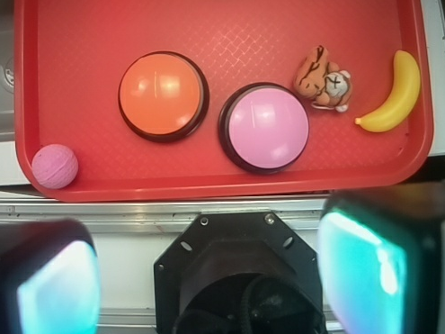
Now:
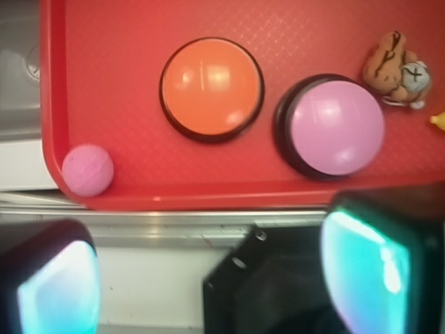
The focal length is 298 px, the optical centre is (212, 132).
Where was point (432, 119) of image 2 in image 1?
[356, 120]
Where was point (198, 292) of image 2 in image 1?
[150, 272]
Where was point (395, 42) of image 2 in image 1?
[319, 55]
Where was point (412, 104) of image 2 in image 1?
[337, 108]
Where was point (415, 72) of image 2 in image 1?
[335, 80]
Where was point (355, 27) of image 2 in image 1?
[289, 42]
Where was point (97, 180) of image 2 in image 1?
[62, 174]
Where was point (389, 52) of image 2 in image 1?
[314, 63]
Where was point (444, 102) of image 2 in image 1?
[368, 105]
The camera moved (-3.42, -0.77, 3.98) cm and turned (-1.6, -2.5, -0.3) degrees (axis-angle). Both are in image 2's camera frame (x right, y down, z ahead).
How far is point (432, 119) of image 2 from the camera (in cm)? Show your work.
Same point in image 1: (356, 120)
Lens distortion: too large to triangulate
Depth ≈ 24.7 cm
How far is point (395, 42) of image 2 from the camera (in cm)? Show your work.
Same point in image 1: (319, 55)
Lens distortion: too large to triangulate
Depth ≈ 23.3 cm
